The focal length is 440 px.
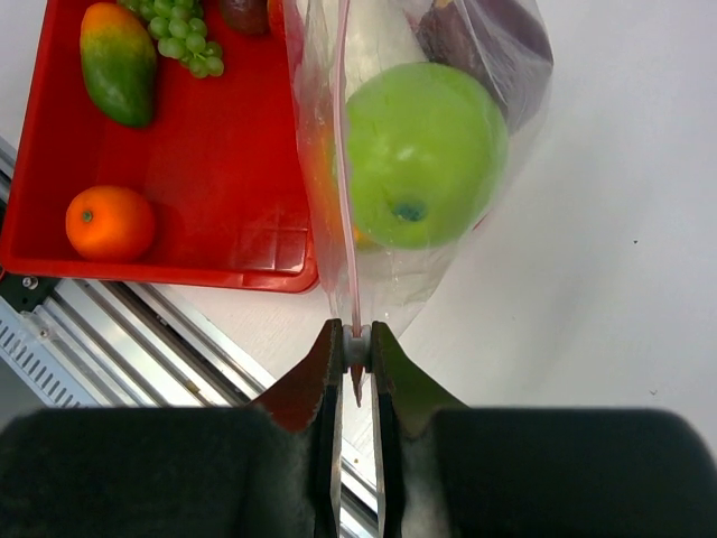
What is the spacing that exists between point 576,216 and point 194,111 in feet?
1.24

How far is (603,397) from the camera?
0.34 metres

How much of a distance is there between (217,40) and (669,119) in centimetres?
42.9

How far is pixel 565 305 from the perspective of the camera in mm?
358

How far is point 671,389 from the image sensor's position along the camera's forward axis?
335 millimetres

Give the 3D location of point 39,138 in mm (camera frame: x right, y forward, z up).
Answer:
(-293, 393, 123)

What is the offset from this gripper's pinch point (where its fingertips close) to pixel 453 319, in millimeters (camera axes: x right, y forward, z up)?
(78, 224, -20)

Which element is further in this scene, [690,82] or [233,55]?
[233,55]

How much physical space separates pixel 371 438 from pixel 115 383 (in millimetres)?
255

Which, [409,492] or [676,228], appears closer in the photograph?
[409,492]

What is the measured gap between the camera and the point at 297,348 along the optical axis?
39.5cm

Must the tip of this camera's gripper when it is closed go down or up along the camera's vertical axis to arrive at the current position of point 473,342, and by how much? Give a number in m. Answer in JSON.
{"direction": "down", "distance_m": 0.038}

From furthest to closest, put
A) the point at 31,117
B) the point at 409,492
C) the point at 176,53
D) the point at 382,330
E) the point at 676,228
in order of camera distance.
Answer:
the point at 176,53 > the point at 31,117 > the point at 676,228 > the point at 382,330 > the point at 409,492

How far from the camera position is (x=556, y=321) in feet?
1.17

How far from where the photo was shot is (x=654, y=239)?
0.35m

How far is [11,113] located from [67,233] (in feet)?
0.73

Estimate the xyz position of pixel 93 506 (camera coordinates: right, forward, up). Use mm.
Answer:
(-18, 30, -16)

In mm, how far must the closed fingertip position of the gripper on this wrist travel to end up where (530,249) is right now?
265

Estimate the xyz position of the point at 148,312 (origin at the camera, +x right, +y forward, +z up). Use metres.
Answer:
(-0.211, 0.430, -0.038)

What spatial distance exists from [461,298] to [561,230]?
0.10 m

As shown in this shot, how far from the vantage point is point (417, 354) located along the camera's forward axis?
1.229 feet

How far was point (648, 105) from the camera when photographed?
36.7cm

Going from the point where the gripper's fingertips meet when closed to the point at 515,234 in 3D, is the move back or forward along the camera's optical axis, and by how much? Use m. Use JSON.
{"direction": "forward", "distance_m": 0.224}

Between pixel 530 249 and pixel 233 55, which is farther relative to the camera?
pixel 233 55

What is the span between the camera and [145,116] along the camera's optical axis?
1.420 feet

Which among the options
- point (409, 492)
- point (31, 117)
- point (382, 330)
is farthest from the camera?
point (31, 117)

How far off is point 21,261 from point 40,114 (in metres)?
0.14
